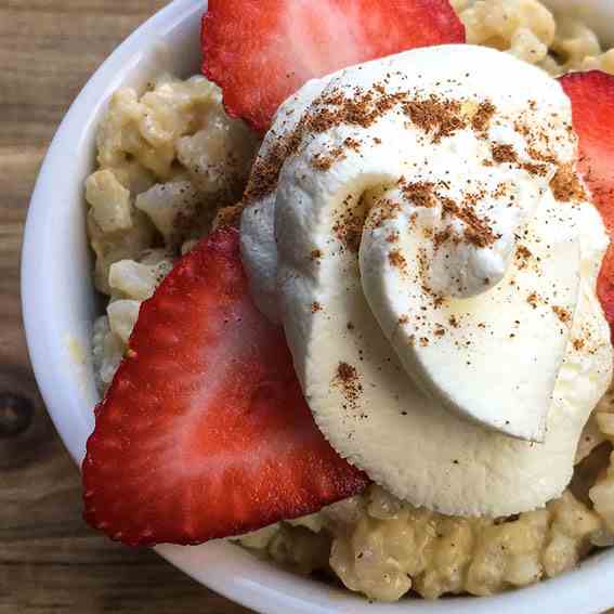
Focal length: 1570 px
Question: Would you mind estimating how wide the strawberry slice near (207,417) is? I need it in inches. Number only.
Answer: 1.4

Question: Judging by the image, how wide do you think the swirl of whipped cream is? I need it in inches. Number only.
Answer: 1.7

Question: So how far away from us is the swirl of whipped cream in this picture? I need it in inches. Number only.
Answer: 7.5

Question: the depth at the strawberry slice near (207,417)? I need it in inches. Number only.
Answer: 8.0

